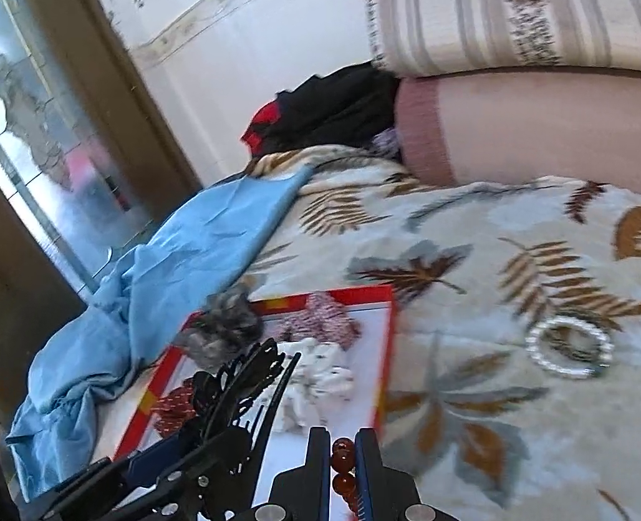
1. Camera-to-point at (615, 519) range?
14.5 cm
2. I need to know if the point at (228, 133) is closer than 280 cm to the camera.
yes
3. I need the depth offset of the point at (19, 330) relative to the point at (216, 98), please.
-36.1 cm
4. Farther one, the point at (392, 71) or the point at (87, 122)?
the point at (87, 122)
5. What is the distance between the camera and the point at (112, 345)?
47.0 cm
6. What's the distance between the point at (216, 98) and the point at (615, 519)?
135.9 cm
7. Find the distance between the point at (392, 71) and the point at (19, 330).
108.6 cm
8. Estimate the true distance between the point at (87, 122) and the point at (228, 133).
48.4 cm
